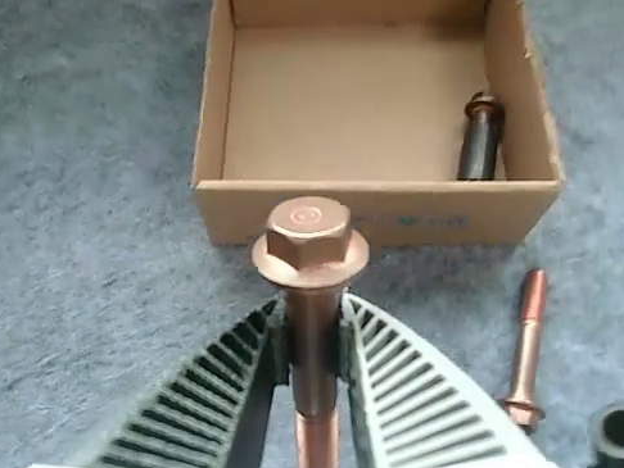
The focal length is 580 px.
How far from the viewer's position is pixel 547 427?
0.818 feet

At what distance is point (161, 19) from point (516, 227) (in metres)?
0.251

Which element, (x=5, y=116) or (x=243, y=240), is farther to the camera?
(x=5, y=116)

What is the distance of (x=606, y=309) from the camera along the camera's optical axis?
0.272 meters

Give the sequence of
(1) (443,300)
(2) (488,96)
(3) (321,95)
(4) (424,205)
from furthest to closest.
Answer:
1. (3) (321,95)
2. (2) (488,96)
3. (1) (443,300)
4. (4) (424,205)

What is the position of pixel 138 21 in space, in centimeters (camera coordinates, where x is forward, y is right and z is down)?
(36.6, -10.9, -13.4)

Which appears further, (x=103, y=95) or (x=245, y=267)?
(x=103, y=95)

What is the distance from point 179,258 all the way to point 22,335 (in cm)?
7.8

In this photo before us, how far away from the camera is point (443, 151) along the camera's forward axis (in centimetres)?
31.2

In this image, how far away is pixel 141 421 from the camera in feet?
0.302

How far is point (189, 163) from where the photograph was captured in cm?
31.6

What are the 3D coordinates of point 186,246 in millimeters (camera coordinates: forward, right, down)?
(292, -63, 6)

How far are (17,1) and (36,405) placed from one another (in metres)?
0.263

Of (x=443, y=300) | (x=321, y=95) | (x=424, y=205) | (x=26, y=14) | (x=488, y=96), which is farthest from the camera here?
(x=26, y=14)

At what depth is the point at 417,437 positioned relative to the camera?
87 millimetres

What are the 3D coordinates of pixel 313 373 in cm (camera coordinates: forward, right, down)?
(12.0, 0.0, 2.9)

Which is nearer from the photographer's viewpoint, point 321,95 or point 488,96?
point 488,96

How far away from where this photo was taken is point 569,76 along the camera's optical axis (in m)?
0.335

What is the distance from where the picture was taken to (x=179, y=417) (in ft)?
0.311

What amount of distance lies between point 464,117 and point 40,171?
0.766ft

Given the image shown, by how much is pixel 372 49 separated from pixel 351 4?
29 millimetres

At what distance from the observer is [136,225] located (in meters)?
0.299

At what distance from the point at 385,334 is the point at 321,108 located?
23.4cm
